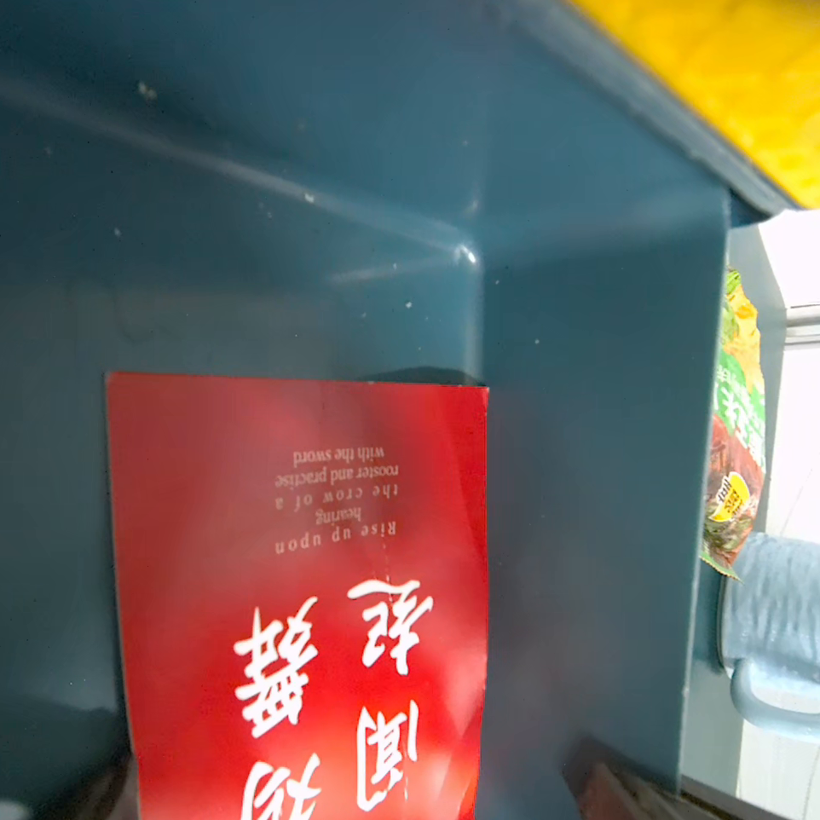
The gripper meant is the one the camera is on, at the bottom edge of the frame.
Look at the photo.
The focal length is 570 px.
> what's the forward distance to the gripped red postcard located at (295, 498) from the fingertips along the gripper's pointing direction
1 in
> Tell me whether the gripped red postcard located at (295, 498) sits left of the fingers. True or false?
true
